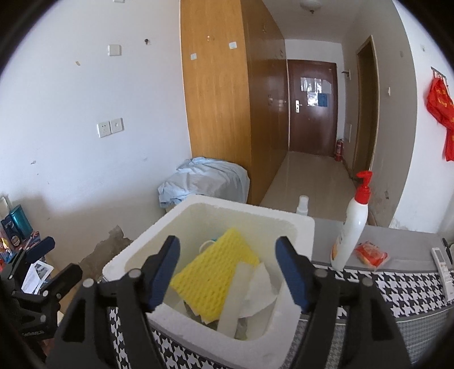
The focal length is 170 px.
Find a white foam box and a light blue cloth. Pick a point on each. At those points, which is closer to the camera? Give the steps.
White foam box: pixel (201, 218), depth: about 24.4 cm
Light blue cloth: pixel (201, 176), depth: about 131.0 cm
Compare the depths: 24.4 < 131.0
Closer to the camera: white foam box
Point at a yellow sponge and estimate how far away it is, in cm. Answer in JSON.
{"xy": [204, 281], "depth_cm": 17.7}
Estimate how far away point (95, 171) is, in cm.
79.4
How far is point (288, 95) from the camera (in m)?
2.940
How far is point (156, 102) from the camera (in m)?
1.081
